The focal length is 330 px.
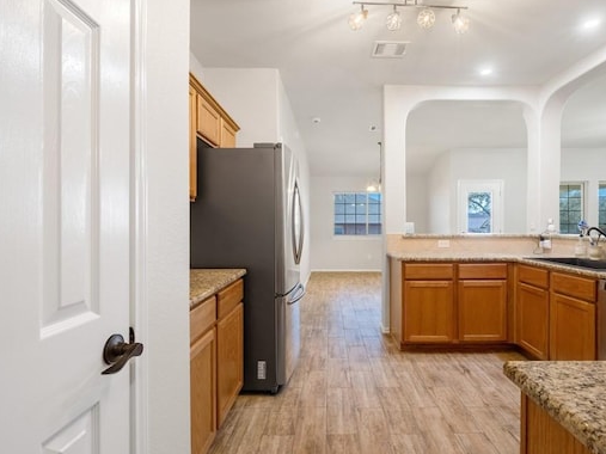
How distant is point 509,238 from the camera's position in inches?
133

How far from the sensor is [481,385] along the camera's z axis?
7.51ft

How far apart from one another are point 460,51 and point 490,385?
9.11 ft

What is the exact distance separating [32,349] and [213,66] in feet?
10.6

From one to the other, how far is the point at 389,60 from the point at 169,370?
3070 mm

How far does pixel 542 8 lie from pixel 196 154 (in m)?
2.66

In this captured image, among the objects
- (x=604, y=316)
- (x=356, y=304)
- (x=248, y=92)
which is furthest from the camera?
(x=356, y=304)

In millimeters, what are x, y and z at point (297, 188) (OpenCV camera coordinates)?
(-36, -312, 2652)

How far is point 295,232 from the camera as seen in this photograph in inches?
102

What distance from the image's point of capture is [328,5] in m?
2.32

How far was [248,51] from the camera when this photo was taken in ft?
9.81

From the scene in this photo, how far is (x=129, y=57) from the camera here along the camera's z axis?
2.81ft

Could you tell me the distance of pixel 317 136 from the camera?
572 centimetres

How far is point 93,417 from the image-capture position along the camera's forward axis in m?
0.73

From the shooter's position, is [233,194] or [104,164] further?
[233,194]

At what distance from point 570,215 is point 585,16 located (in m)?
5.43

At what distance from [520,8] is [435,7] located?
619mm

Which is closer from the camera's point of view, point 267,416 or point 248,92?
point 267,416

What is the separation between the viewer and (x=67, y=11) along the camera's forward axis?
2.26 feet

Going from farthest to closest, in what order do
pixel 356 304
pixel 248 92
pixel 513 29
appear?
pixel 356 304
pixel 248 92
pixel 513 29

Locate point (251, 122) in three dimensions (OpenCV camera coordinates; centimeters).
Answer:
(-49, -104, 331)

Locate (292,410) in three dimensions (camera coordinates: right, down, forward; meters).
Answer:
(-0.06, 1.17, 2.08)

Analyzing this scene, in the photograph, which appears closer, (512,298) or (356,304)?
(512,298)
